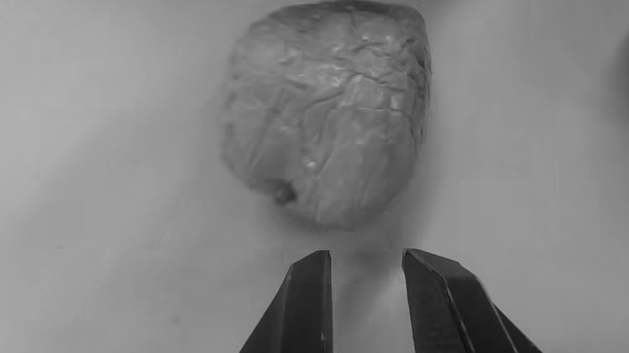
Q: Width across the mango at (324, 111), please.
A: 1.9 inches
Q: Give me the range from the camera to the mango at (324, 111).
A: 3.6 inches
